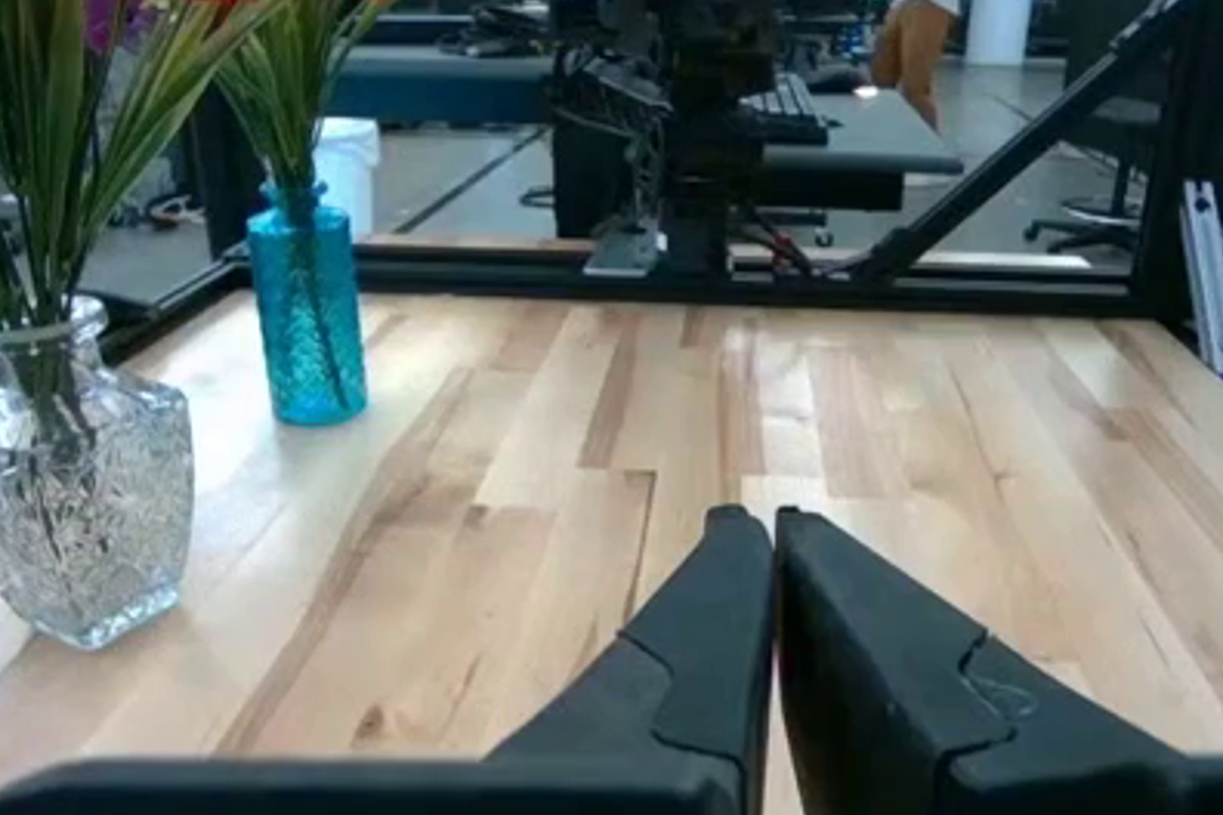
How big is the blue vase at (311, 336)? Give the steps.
Physical size ≈ 13.2 cm
Opposite edges: (293, 190), (322, 425)
Size in the image = √((322 - 293)² + (425 - 190)²) = 237 px
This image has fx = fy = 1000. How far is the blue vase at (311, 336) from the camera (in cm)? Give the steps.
Distance from the camera = focal length × physical size / size in the image = 1000 × 13.2 / 237 = 55.7 cm
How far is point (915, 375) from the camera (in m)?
0.653
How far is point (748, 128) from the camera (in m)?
0.733
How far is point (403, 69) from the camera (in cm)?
105.4
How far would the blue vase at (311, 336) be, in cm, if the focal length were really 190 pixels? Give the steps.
Distance from the camera = focal length × physical size / size in the image = 190 × 13.2 / 237 = 10.6 cm
